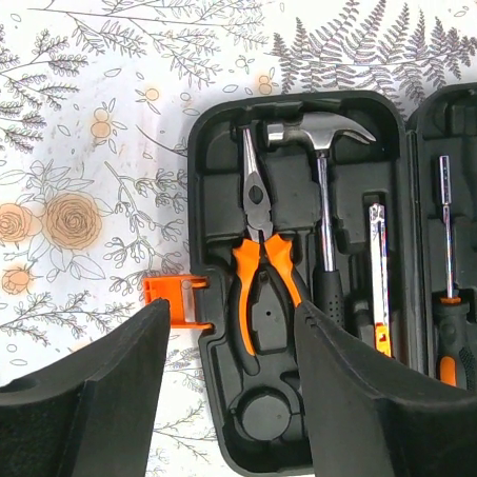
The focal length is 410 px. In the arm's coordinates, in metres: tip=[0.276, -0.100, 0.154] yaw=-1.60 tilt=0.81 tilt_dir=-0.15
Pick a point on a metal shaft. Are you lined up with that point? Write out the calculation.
Metal shaft: pixel (325, 223)
Where the gripper would land if it went straight down: (212, 274)
Gap right in the picture ≈ 0.076 m
Gap up in the picture ≈ 0.032 m
Picture right, in the arm's axes = (cos(yaw), sin(yaw)) = (cos(-1.60), sin(-1.60)) = (-0.029, -1.000)
Picture up, in the arm's axes = (-sin(yaw), cos(yaw)) = (1.000, -0.029)
Move = gap right × picture right + gap up × picture up = 0.076 × (-0.029, -1.000) + 0.032 × (1.000, -0.029) = (0.030, -0.077) m
New position = tip + move = (0.276, -0.100) + (0.030, -0.077) = (0.306, -0.177) m
Length of the move = √(0.030² + (-0.077)²) = 0.083 m
Lined up (within 0.02 m)? 0.083 ≥ 0.02, so no
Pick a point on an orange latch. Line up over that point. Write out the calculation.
Orange latch: pixel (176, 289)
Where the gripper would land if it went straight down: (212, 274)
Gap right in the picture ≈ -0.024 m
Gap up in the picture ≈ -0.012 m
Picture right, in the arm's axes = (cos(yaw), sin(yaw)) = (cos(-1.60), sin(-1.60)) = (-0.029, -1.000)
Picture up, in the arm's axes = (-sin(yaw), cos(yaw)) = (1.000, -0.029)
Move = gap right × picture right + gap up × picture up = -0.024 × (-0.029, -1.000) + (-0.012) × (1.000, -0.029) = (-0.011, 0.024) m
New position = tip + move = (0.276, -0.100) + (-0.011, 0.024) = (0.265, -0.076) m
Length of the move = √((-0.011)² + 0.024²) = 0.026 m
Lined up before moving (within 0.02 m)? 0.026 ≥ 0.02, so no
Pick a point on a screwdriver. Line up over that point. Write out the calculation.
Screwdriver: pixel (456, 365)
Where the gripper would land if it went straight down: (212, 274)
Gap right in the picture ≈ 0.171 m
Gap up in the picture ≈ -0.068 m
Picture right, in the arm's axes = (cos(yaw), sin(yaw)) = (cos(-1.60), sin(-1.60)) = (-0.029, -1.000)
Picture up, in the arm's axes = (-sin(yaw), cos(yaw)) = (1.000, -0.029)
Move = gap right × picture right + gap up × picture up = 0.171 × (-0.029, -1.000) + (-0.068) × (1.000, -0.029) = (-0.073, -0.169) m
New position = tip + move = (0.276, -0.100) + (-0.073, -0.169) = (0.203, -0.269) m
Length of the move = √((-0.073)² + (-0.169)²) = 0.184 m
Lined up before moving (within 0.02 m)? 0.184 ≥ 0.02, so no
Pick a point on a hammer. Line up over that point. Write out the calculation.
Hammer: pixel (316, 131)
Where the gripper would land if it went straight down: (212, 274)
Gap right in the picture ≈ 0.068 m
Gap up in the picture ≈ 0.092 m
Picture right, in the arm's axes = (cos(yaw), sin(yaw)) = (cos(-1.60), sin(-1.60)) = (-0.029, -1.000)
Picture up, in the arm's axes = (-sin(yaw), cos(yaw)) = (1.000, -0.029)
Move = gap right × picture right + gap up × picture up = 0.068 × (-0.029, -1.000) + 0.092 × (1.000, -0.029) = (0.090, -0.071) m
New position = tip + move = (0.276, -0.100) + (0.090, -0.071) = (0.366, -0.171) m
Length of the move = √(0.090² + (-0.071)²) = 0.115 m
Lined up before moving (within 0.02 m)? 0.115 ≥ 0.02, so no
